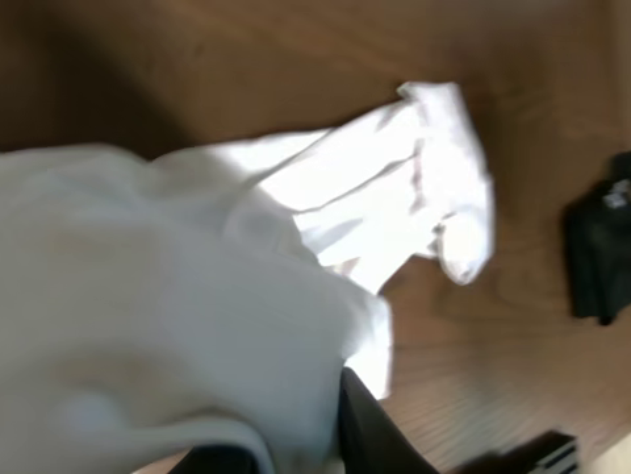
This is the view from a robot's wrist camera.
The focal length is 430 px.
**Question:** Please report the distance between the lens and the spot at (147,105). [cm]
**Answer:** Close to 25.8 cm.

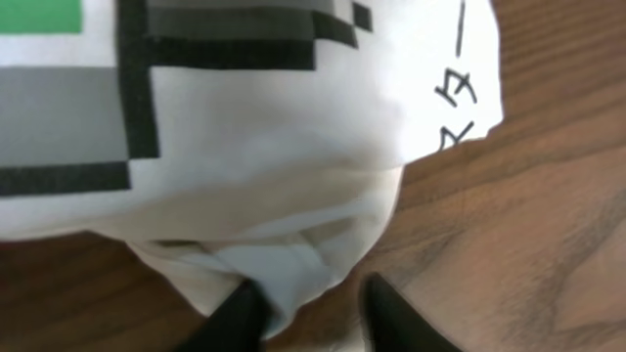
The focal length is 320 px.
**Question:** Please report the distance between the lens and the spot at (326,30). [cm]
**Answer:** Close to 6.8 cm.

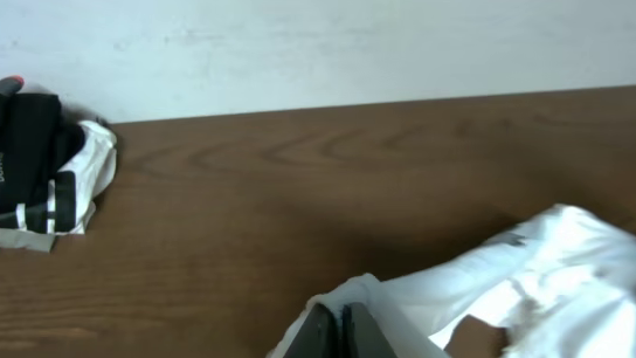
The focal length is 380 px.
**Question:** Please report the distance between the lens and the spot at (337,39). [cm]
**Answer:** Close to 58.6 cm.

